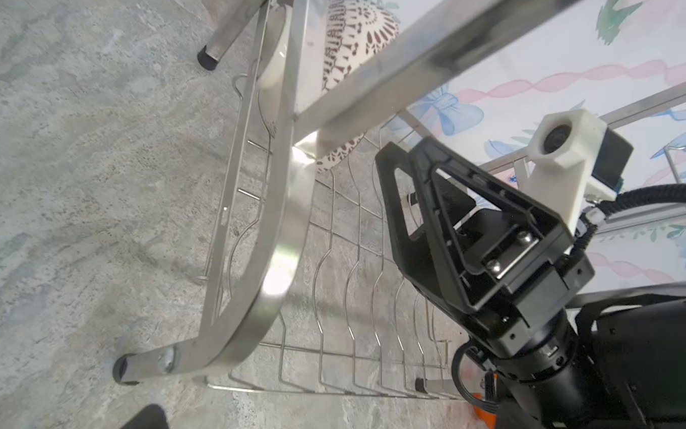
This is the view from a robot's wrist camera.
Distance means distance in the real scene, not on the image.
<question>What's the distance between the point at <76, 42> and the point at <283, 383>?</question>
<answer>10.2 inches.</answer>
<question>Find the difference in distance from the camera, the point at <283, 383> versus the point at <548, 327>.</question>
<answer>2.6 inches.</answer>
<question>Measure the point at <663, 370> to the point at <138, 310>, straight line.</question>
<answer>11.3 inches.</answer>
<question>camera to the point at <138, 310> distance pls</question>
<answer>7.7 inches.</answer>
